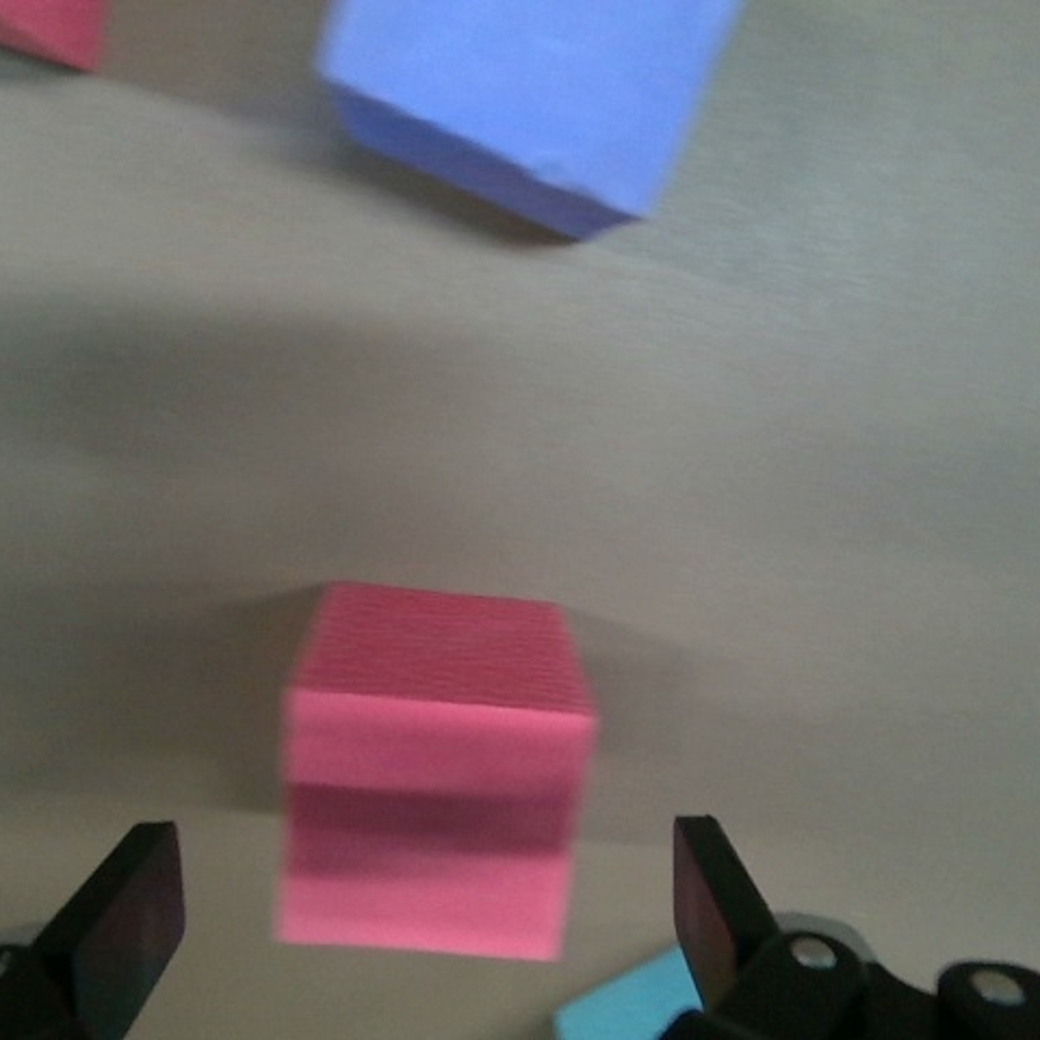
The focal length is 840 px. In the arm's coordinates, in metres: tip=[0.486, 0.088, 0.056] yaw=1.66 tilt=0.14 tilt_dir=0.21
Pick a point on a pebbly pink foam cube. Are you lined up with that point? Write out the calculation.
Pebbly pink foam cube: at (443, 720)
Spot straight below the gripper: (428, 825)
Gap right in the image ≈ 0.003 m
Gap up in the image ≈ 0.023 m
Image right, in the arm's axes = (cos(yaw), sin(yaw)) = (cos(1.66), sin(1.66)) = (-0.089, 0.996)
Image up, in the arm's axes = (-sin(yaw), cos(yaw)) = (-0.996, -0.089)
Move = gap right × image right + gap up × image up = 0.003 × (-0.089, 0.996) + 0.023 × (-0.996, -0.089) = (-0.023, 0.001) m
Goal = tip + move = (0.486, 0.088) + (-0.023, 0.001) = (0.463, 0.089) m
Length of the move = √((-0.023)² + 0.001²) = 0.023 m
Lined up (within 0.02 m)? 0.023 ≥ 0.02, so no
